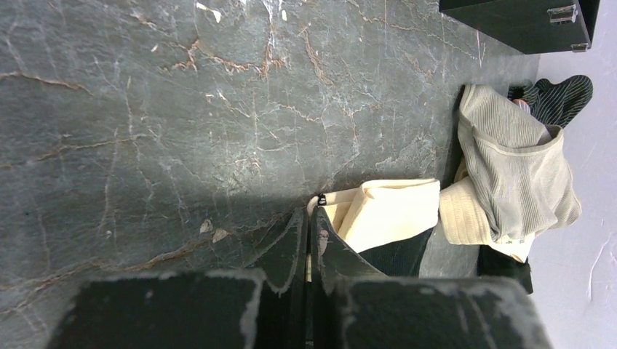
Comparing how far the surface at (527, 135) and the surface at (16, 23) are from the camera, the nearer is the surface at (16, 23).
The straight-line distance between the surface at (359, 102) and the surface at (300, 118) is 4.7 cm.
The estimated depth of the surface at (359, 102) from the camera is 17.5 cm.
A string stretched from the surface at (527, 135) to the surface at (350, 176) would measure 22.4 cm.
